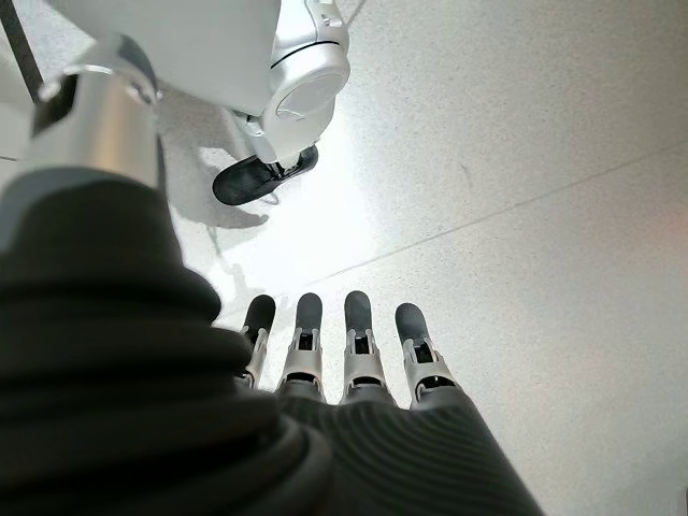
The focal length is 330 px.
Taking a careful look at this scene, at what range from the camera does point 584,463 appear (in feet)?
2.376

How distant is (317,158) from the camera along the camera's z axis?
569 mm

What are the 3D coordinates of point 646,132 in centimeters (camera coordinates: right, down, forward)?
(66.4, -21.4, 70.2)

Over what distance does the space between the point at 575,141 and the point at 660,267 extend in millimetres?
339

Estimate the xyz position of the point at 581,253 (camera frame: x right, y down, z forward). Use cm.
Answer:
(52.3, 3.1, 69.1)

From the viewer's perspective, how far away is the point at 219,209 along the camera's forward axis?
0.570 m

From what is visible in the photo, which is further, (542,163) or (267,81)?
(542,163)

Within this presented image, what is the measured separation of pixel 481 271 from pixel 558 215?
0.194 meters

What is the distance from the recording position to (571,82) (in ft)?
2.177

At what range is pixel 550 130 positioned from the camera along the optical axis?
662mm

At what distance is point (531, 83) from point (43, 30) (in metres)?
0.826

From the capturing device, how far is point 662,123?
70.8 centimetres

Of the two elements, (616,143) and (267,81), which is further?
(616,143)

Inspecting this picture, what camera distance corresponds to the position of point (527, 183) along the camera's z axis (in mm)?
661

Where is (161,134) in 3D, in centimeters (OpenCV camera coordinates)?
(-25.7, -16.7, 55.1)

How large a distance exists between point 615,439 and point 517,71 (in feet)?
2.601

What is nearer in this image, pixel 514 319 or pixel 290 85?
pixel 290 85

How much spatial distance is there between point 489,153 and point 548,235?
207mm

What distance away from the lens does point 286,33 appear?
0.230 meters

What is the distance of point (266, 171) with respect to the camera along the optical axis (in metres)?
0.541

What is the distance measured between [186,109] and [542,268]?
0.721 m
